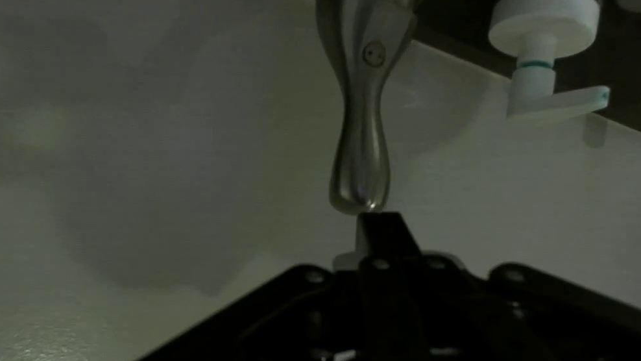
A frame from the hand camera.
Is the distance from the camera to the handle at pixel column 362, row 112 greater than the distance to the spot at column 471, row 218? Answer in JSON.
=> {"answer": false}
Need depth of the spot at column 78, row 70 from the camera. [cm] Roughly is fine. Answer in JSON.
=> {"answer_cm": 29}
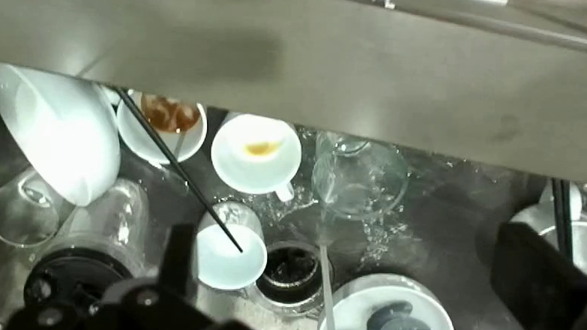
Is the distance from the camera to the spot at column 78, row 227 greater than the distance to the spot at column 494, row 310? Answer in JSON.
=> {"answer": false}
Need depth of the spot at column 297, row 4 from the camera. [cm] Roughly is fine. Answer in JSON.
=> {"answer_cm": 38}
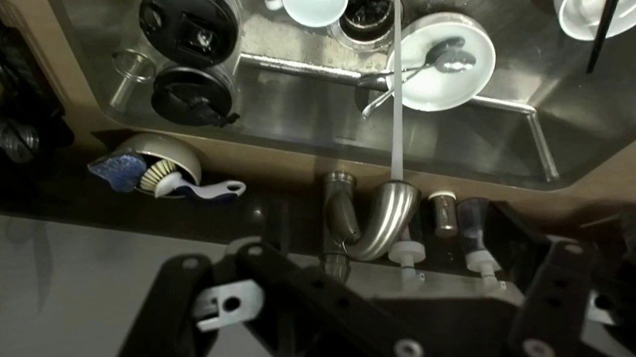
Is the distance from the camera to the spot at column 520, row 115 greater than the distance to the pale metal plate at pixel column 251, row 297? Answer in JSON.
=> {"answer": true}
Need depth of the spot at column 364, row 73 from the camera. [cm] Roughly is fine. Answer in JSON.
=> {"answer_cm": 68}
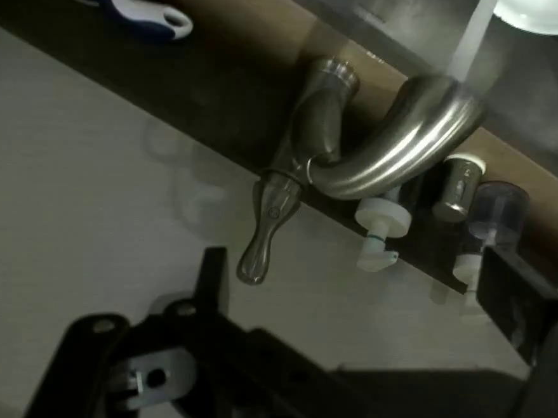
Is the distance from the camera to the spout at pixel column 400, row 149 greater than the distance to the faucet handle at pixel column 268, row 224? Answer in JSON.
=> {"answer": false}
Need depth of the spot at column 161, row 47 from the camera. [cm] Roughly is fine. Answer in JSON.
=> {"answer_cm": 55}
